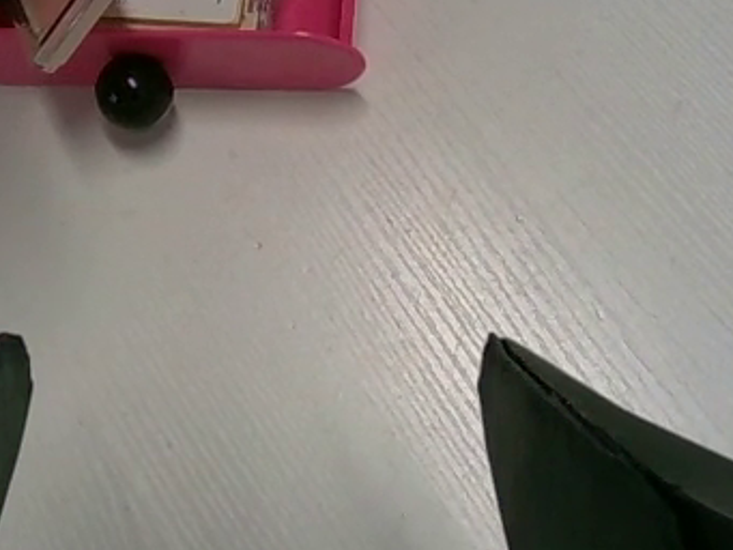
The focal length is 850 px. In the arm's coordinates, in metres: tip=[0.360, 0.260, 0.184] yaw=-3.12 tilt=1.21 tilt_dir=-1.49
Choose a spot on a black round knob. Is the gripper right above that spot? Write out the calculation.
Black round knob: pixel (132, 84)
Where the gripper would land: (332, 454)
Gap right in the image ≈ -0.073 m
Gap up in the image ≈ 0.135 m
Image right, in the arm's axes = (cos(yaw), sin(yaw)) = (cos(-3.12), sin(-3.12)) = (-1.000, -0.022)
Image up, in the arm's axes = (-sin(yaw), cos(yaw)) = (0.022, -1.000)
Move = gap right · image right + gap up · image up = -0.073 · (-1.000, -0.022) + 0.135 · (0.022, -1.000) = (0.076, -0.133) m
Target = tip + move = (0.360, 0.260) + (0.076, -0.133) = (0.436, 0.127) m
Length of the move = √(0.076² + (-0.133)²) = 0.153 m
Lined up (within 0.02 m)? 0.153 ≥ 0.02, so no
